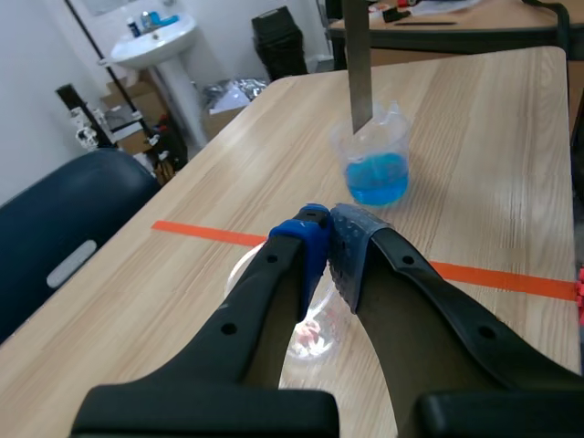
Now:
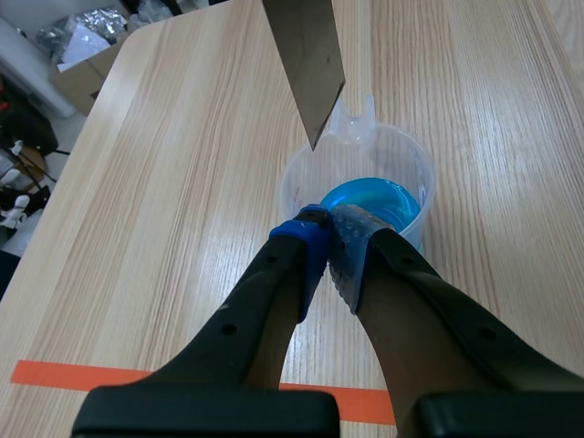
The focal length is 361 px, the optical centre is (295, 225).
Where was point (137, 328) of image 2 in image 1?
[230, 213]
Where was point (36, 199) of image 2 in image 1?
hidden
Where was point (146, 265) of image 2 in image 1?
[245, 187]
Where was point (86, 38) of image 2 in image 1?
[236, 96]
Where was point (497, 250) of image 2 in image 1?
[450, 200]
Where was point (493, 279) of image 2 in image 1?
[441, 212]
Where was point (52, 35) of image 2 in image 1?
[214, 89]
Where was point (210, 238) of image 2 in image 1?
[287, 179]
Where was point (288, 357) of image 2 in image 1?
hidden
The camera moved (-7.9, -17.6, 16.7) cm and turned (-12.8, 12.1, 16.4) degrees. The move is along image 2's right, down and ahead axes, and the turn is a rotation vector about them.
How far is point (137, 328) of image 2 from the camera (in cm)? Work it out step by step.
In image 1: (230, 213)
Lens distortion: small
With the camera's turn undone = (230, 213) rotated by (12.8, -12.1, -16.4) degrees = (132, 160)
Shift in y = 160 − 328 = -168 px
Pixels from centre = 160 − 225 = -65 px
Depth = (focal length × move down − pixels from centre × move ahead) ÷ shift = (361 × (-17.6) − (-65) × 16.7) ÷ (-168) = (-6353.6 − (-1085.5)) ÷ (-168) = -5268.1 ÷ (-168) = 31.4 cm
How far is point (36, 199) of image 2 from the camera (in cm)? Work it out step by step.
In image 1: hidden, so can't triangulate
Depth by eye ≈ 155.8 cm
